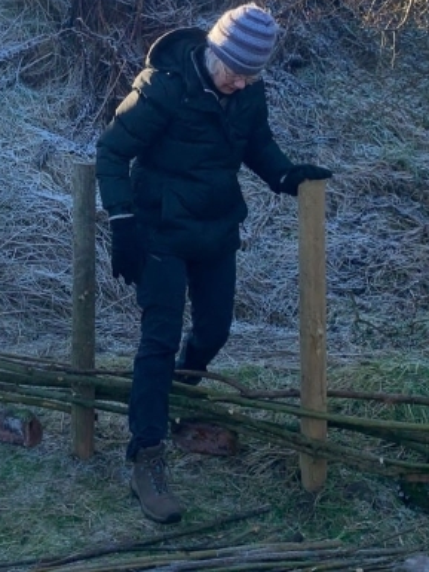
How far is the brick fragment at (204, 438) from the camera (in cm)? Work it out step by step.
Opposite edges: (170, 432), (238, 443)
Actual span: about 28.3 cm
Span in the image = sqrt((238 - 170)^2 + (443 - 432)^2) = 69 px
Focal length: about 1170 px
Distance = focal length * actual span / span in the image = 1170 * 28.3 / 69 = 479.9 cm
